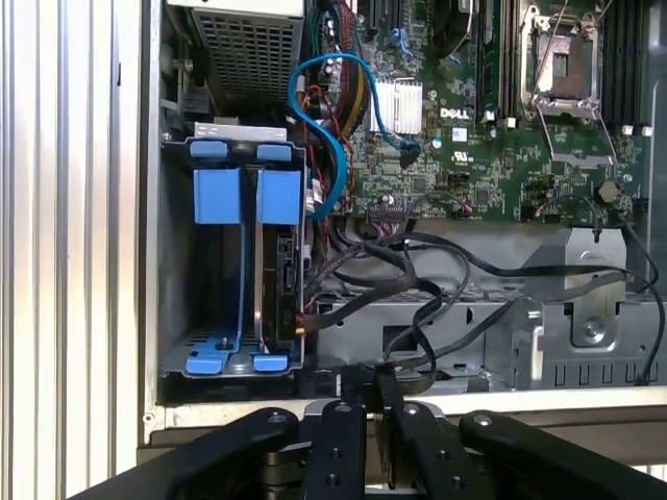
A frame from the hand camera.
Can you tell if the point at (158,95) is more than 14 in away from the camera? No
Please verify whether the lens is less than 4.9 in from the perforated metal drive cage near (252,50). No
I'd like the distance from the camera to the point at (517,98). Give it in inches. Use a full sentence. Seen from the camera, the point at (517,98) lies at a depth of 14.2 in.
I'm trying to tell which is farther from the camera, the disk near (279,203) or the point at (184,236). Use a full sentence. Given the disk near (279,203) and the point at (184,236), the farther one from the lens is the point at (184,236).
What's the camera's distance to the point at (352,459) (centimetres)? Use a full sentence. Measured from the camera, the point at (352,459) is 8.4 cm away.
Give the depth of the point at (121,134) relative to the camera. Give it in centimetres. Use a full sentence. The point at (121,134) appears at a camera distance of 33.4 cm.
